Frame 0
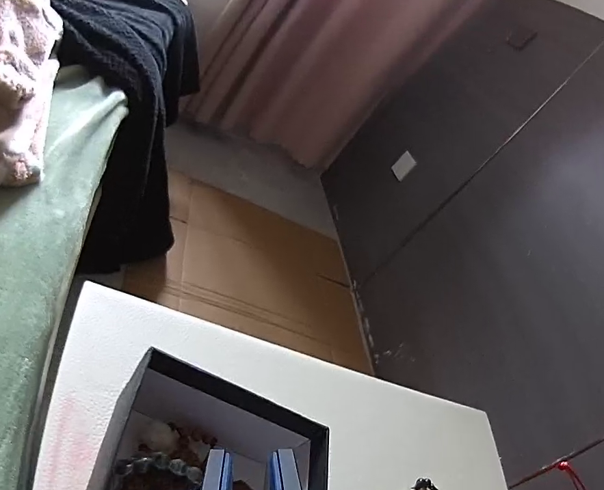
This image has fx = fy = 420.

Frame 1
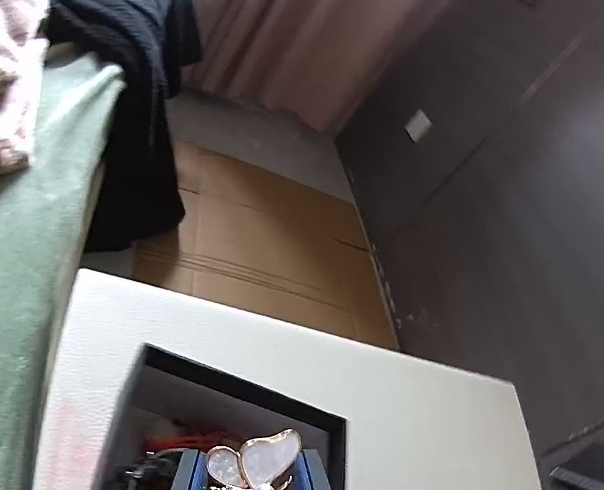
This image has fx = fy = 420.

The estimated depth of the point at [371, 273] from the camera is 118.3 cm.
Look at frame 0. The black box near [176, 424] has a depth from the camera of 18.9 cm.
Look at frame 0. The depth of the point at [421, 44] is 135.2 cm.
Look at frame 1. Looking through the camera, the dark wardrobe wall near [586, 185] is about 70.6 cm away.
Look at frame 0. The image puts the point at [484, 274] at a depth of 89.6 cm.
